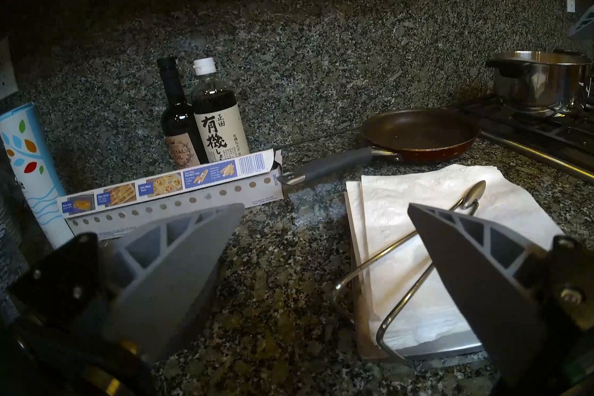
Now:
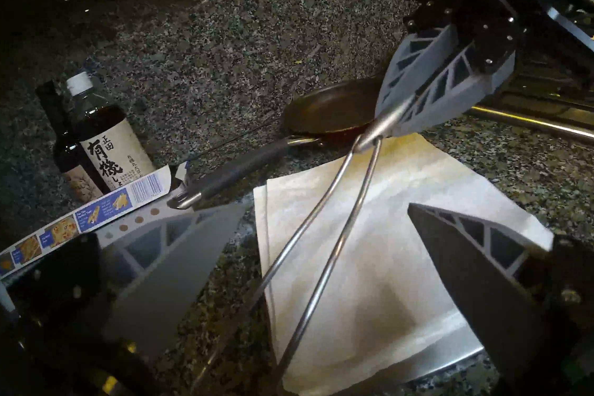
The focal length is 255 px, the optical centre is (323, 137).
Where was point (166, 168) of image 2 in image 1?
[270, 151]
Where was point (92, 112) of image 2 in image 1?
[212, 92]
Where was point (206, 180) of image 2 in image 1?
[308, 167]
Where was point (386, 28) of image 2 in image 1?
[464, 64]
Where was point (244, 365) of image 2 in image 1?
[326, 319]
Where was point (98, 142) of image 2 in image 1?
[213, 118]
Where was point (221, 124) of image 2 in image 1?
[304, 124]
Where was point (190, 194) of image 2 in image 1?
[295, 175]
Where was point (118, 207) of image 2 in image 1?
[224, 174]
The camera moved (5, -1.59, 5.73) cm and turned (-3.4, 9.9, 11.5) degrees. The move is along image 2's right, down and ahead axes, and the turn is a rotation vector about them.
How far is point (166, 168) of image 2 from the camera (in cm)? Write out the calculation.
In image 1: (270, 151)
Lens distortion: too large to triangulate
Depth by eye ≈ 27.1 cm
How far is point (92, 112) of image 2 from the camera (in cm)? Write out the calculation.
In image 1: (212, 92)
Lens distortion: too large to triangulate
Depth by eye ≈ 27.3 cm
